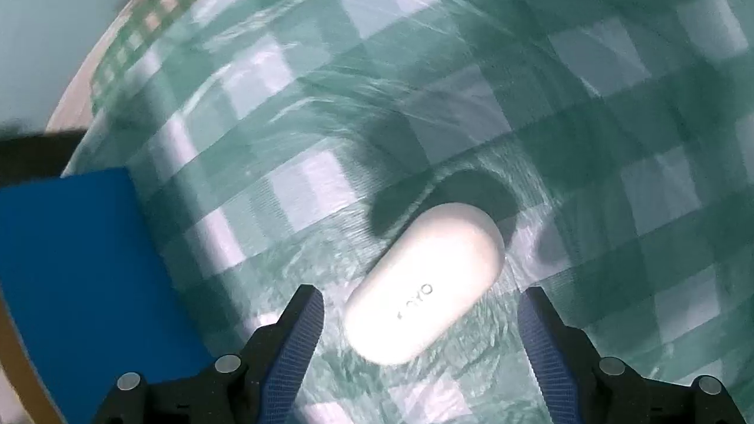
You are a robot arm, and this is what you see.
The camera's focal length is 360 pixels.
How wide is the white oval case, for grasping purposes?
35mm

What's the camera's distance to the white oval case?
119mm

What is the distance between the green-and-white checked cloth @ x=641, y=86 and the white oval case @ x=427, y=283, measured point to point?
111mm

